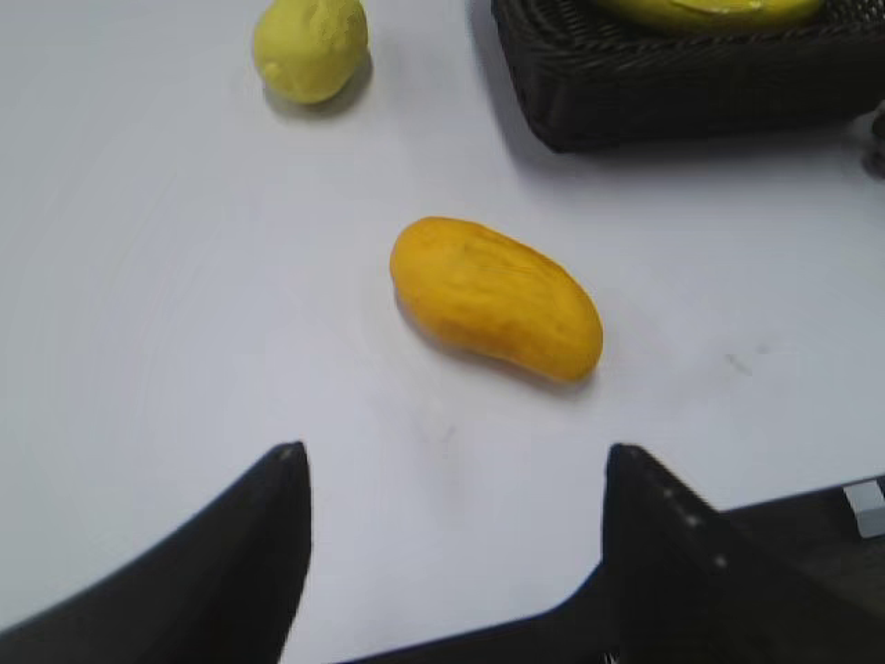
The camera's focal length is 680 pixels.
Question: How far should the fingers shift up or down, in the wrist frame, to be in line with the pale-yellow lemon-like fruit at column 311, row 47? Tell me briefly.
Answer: Target offset 7.7cm up.

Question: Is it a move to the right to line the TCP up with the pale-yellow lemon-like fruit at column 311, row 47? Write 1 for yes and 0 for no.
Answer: 0

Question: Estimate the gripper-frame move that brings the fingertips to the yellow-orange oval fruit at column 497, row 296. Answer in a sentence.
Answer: Move 2.1cm right, 3.6cm down and 20.9cm forward.

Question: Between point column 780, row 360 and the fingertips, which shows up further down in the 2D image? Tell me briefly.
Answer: In the 2D image, the fingertips appear further down.

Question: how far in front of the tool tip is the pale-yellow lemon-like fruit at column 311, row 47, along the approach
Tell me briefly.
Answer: 32.1cm.

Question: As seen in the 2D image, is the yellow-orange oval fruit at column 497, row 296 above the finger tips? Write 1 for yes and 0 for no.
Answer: 1.

